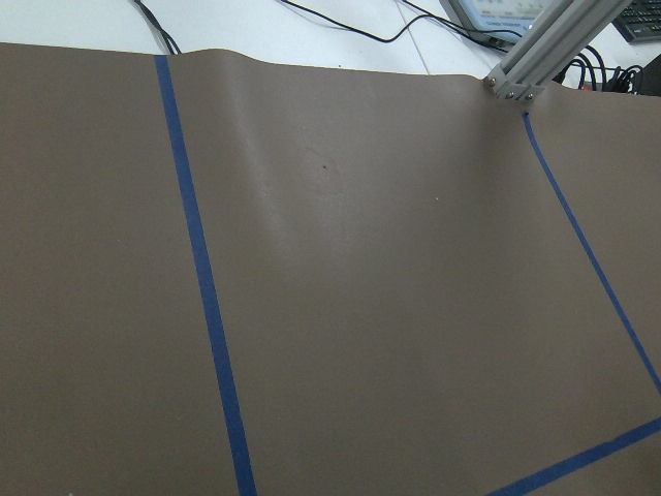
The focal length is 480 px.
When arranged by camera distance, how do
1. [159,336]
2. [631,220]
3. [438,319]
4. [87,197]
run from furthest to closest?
[631,220]
[438,319]
[87,197]
[159,336]

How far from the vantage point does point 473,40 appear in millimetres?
796

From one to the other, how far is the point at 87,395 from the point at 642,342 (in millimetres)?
493

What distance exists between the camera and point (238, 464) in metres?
0.291

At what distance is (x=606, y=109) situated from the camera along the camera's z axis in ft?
2.141

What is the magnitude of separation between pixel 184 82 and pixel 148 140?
69 mm

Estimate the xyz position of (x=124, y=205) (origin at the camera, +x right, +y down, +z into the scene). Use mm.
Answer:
(-144, -32, 336)

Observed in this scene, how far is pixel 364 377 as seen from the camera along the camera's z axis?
347 mm

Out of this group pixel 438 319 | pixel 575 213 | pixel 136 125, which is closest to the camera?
pixel 136 125

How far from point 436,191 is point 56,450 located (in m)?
0.360

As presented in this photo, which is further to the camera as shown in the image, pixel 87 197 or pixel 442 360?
pixel 442 360

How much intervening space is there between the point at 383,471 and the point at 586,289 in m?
0.290

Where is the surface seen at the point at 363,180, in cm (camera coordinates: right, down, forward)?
(2.9, -6.3, 42.9)

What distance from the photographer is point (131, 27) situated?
541 mm

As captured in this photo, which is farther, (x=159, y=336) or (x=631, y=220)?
(x=631, y=220)

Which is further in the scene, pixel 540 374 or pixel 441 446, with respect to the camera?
pixel 540 374

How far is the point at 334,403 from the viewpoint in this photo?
1.083 ft

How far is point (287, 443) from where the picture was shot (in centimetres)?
30.7

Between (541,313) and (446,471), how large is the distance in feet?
0.592

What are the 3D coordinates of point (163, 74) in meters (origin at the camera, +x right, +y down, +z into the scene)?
(-0.138, -0.145, 0.397)

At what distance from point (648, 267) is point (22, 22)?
2.362 feet

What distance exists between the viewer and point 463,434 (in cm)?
35.7

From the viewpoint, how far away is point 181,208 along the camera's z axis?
1.152 ft
